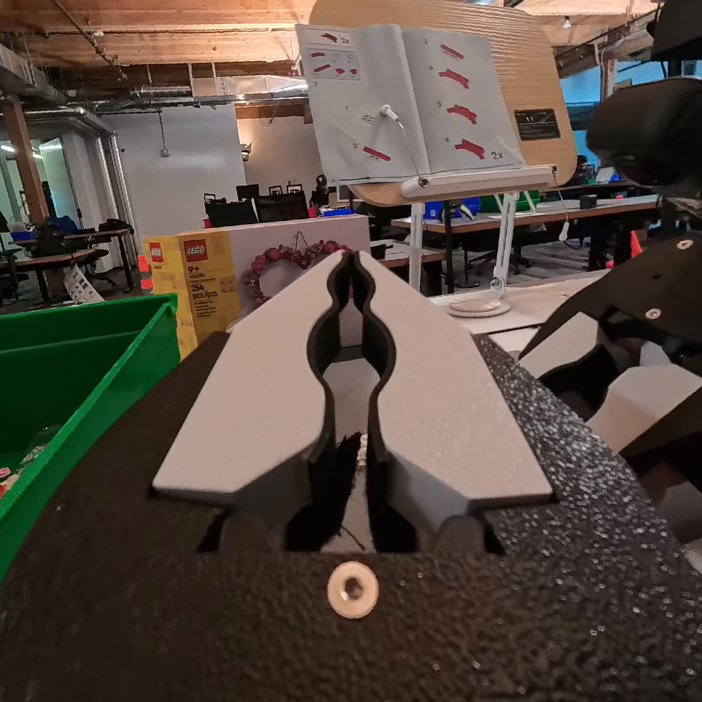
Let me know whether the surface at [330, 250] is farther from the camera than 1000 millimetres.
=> nope
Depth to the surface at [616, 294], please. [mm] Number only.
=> 199
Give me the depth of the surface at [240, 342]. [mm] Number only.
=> 93
